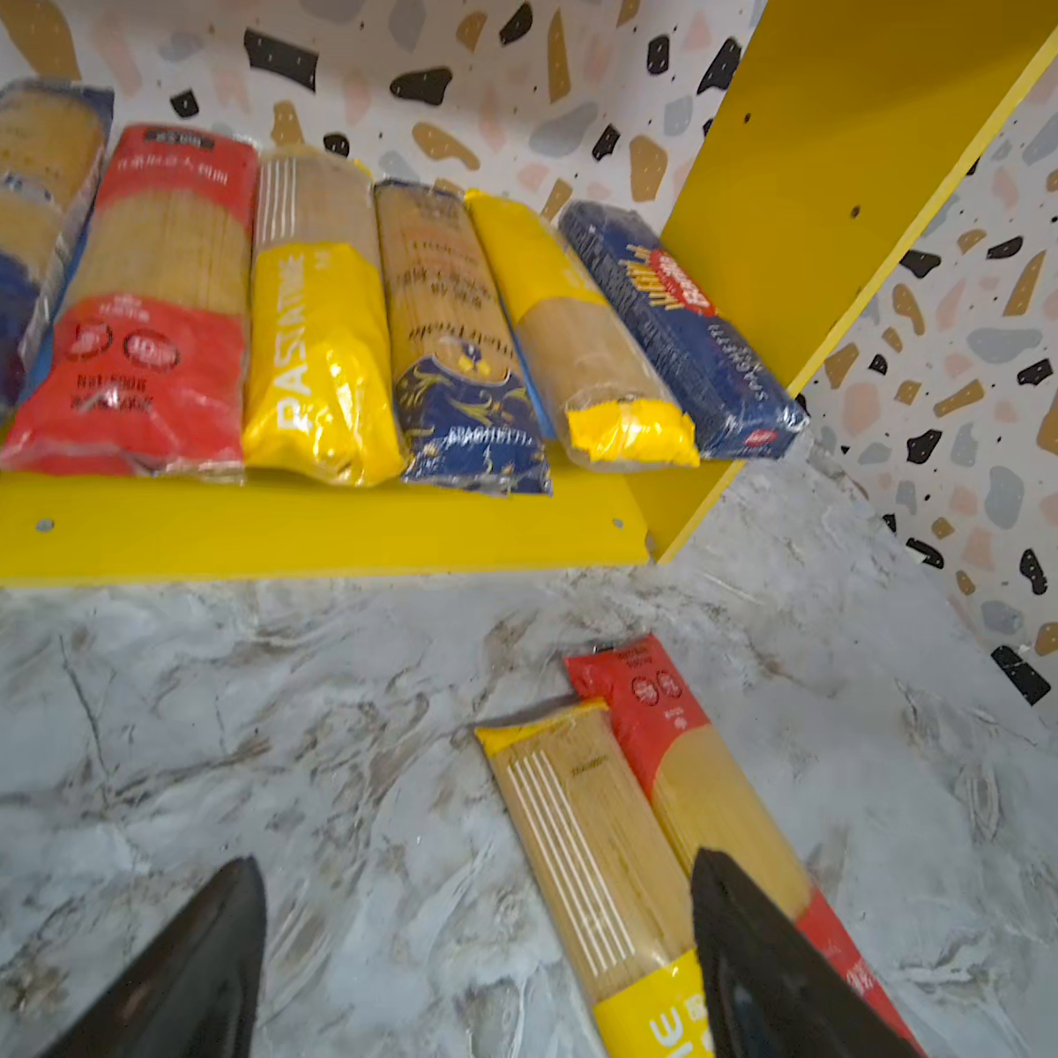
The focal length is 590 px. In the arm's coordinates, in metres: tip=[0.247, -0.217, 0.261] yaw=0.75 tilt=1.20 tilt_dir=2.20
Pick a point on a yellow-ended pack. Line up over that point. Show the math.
Yellow-ended pack: at (609, 875)
Where the gripper would land: (322, 1044)
Error right in the image ≈ 0.143 m
Error up in the image ≈ 0.069 m
Image right, in the arm's axes = (cos(yaw), sin(yaw)) = (cos(0.75), sin(0.75)) = (0.732, 0.682)
Image up, in the arm's axes = (-sin(yaw), cos(yaw)) = (-0.682, 0.732)
Move = error right · image right + error up · image up = 0.143 · (0.732, 0.682) + 0.069 · (-0.682, 0.732) = (0.058, 0.148) m
Goal = tip + move = (0.247, -0.217) + (0.058, 0.148) = (0.305, -0.069) m
Length of the move = √(0.058² + 0.148²) = 0.159 m
Lined up already (within 0.02 m)? 0.159 ≥ 0.02, so no
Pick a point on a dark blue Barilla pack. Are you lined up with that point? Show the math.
Dark blue Barilla pack: at (744, 413)
Where the gripper would land: (322, 1044)
Error right in the image ≈ 0.188 m
Error up in the image ≈ 0.272 m
Image right, in the arm's axes = (cos(yaw), sin(yaw)) = (cos(0.75), sin(0.75)) = (0.732, 0.682)
Image up, in the arm's axes = (-sin(yaw), cos(yaw)) = (-0.682, 0.732)
Move = error right · image right + error up · image up = 0.188 · (0.732, 0.682) + 0.272 · (-0.682, 0.732) = (-0.048, 0.327) m
Goal = tip + move = (0.247, -0.217) + (-0.048, 0.327) = (0.199, 0.110) m
Length of the move = √((-0.048)² + 0.327²) = 0.331 m
Lined up (within 0.02 m)? 0.331 ≥ 0.02, so no
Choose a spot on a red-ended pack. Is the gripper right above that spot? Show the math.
Red-ended pack: at (133, 406)
Where the gripper would land: (322, 1044)
Error right in the image ≈ -0.119 m
Error up in the image ≈ 0.175 m
Image right, in the arm's axes = (cos(yaw), sin(yaw)) = (cos(0.75), sin(0.75)) = (0.732, 0.682)
Image up, in the arm's axes = (-sin(yaw), cos(yaw)) = (-0.682, 0.732)
Move = error right · image right + error up · image up = -0.119 · (0.732, 0.682) + 0.175 · (-0.682, 0.732) = (-0.206, 0.047) m
Goal = tip + move = (0.247, -0.217) + (-0.206, 0.047) = (0.041, -0.170) m
Length of the move = √((-0.206)² + 0.047²) = 0.211 m
Lined up (within 0.02 m)? 0.211 ≥ 0.02, so no
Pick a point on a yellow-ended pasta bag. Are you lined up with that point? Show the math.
Yellow-ended pasta bag: at (621, 424)
Where the gripper would land: (322, 1044)
Error right in the image ≈ 0.105 m
Error up in the image ≈ 0.243 m
Image right, in the arm's axes = (cos(yaw), sin(yaw)) = (cos(0.75), sin(0.75)) = (0.732, 0.682)
Image up, in the arm's axes = (-sin(yaw), cos(yaw)) = (-0.682, 0.732)
Move = error right · image right + error up · image up = 0.105 · (0.732, 0.682) + 0.243 · (-0.682, 0.732) = (-0.089, 0.249) m
Goal = tip + move = (0.247, -0.217) + (-0.089, 0.249) = (0.158, 0.032) m
Length of the move = √((-0.089)² + 0.249²) = 0.264 m
Lined up (within 0.02 m)? 0.264 ≥ 0.02, so no
